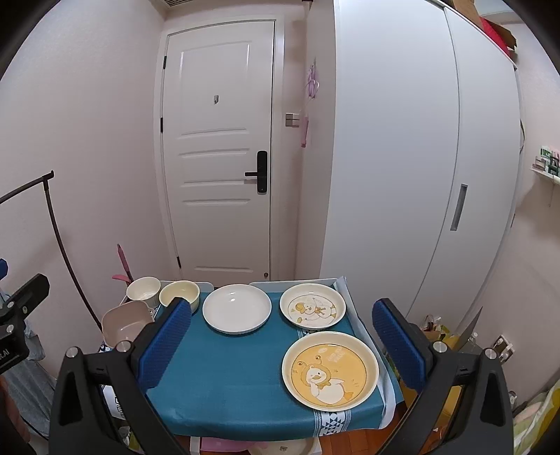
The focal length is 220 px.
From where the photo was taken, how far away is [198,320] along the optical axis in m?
0.55

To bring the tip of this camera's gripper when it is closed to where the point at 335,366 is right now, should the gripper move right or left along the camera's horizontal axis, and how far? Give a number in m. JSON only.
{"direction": "right", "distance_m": 0.124}

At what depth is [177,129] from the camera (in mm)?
1296

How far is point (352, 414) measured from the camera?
30.2 cm

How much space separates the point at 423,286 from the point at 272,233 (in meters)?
1.15

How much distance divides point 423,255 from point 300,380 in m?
0.79

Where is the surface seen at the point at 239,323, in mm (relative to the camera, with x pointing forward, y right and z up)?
(542, -109, -228)

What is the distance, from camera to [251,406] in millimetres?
339

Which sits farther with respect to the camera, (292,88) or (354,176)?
(292,88)

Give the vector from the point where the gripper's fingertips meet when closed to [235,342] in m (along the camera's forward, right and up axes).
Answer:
(0.362, -0.113, -0.227)

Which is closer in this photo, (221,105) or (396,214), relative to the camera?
(396,214)

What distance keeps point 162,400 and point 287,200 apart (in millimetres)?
1467

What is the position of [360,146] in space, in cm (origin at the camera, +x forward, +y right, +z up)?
(62.8, 26.2, 29.8)

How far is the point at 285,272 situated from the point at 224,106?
4.647 feet

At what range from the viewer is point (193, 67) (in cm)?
112.1

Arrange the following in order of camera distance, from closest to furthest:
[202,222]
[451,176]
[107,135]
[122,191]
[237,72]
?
1. [451,176]
2. [107,135]
3. [122,191]
4. [237,72]
5. [202,222]

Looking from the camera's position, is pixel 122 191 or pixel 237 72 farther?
pixel 237 72

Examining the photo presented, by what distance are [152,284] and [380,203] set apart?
840 mm

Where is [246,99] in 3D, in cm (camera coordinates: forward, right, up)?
(127.7, -23.6, 96.5)

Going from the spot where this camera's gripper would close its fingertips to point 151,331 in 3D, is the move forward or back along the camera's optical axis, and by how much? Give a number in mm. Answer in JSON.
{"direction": "back", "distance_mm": 52}

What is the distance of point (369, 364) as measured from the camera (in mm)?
401

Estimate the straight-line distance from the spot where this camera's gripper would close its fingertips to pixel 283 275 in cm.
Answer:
176.3

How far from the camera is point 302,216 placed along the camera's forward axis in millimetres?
1410

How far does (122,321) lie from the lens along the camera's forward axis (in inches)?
18.41

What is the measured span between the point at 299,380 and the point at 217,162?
1429mm

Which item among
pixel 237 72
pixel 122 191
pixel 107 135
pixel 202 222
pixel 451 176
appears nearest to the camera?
pixel 451 176

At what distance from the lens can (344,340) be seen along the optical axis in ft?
1.53
